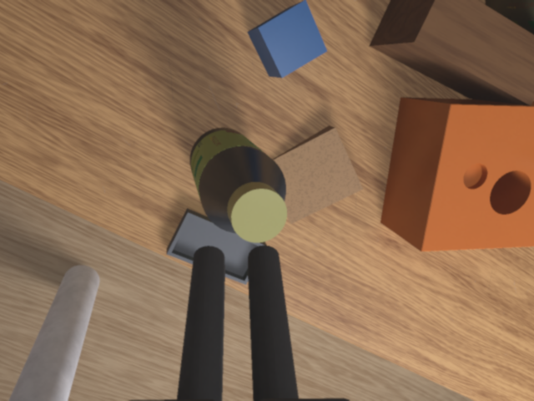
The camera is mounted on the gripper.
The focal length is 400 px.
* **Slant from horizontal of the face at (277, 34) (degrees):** 0
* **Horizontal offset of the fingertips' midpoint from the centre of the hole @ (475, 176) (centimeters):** 20.7
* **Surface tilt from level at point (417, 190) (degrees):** 90
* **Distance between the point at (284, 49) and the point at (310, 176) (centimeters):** 11.2
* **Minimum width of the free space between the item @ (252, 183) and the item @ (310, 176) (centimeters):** 0.6
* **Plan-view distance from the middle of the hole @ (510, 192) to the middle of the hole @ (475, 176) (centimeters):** 3.8
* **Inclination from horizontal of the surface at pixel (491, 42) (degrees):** 0
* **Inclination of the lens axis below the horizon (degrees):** 66
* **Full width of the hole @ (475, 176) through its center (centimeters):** 2.0
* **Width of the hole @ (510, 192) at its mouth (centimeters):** 3.6
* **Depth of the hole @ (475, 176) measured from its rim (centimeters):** 0.6
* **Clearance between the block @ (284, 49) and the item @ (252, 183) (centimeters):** 4.9
